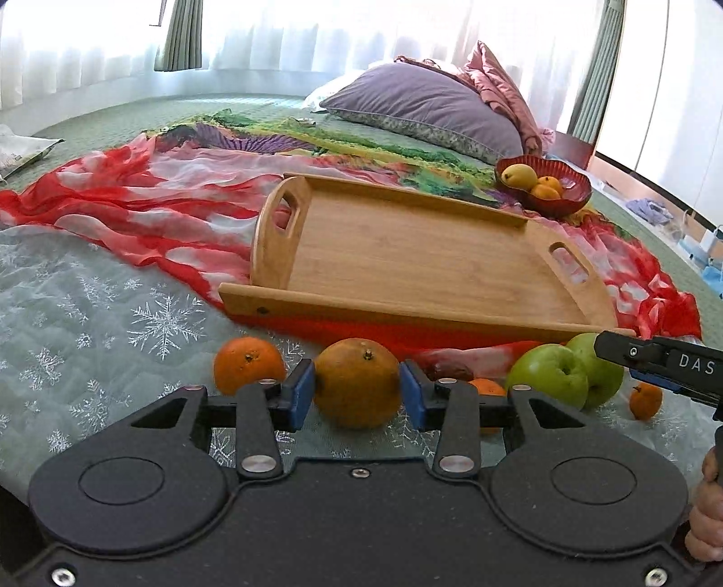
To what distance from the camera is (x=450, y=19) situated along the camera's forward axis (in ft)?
3.989

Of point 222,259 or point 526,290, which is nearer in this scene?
point 222,259

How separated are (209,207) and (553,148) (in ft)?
6.239

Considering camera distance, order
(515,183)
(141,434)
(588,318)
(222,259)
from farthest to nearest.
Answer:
(515,183) → (588,318) → (222,259) → (141,434)

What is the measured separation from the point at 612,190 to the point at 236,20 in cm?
192.3

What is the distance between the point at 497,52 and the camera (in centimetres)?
132.4

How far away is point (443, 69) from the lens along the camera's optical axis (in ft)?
3.556

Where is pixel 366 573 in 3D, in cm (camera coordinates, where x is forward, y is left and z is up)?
(3.5, -0.1, -4.1)

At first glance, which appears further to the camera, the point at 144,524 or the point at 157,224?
the point at 157,224

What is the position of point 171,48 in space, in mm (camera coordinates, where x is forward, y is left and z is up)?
(1112, 891, 1115)

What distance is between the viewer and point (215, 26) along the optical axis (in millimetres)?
1232

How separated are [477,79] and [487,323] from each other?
3.764 ft

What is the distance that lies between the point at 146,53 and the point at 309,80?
85.3 centimetres

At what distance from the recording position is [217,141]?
534mm

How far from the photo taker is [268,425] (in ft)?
0.249

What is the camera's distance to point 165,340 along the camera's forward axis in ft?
0.629

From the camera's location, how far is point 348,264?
29.2 centimetres

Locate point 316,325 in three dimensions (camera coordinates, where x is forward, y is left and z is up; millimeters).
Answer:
(217, 28, -27)

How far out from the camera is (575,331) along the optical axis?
23.8cm

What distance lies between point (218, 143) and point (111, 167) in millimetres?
205

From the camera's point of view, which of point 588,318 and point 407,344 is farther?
point 588,318

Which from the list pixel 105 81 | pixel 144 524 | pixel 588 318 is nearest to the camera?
pixel 144 524

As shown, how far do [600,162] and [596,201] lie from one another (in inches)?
34.30
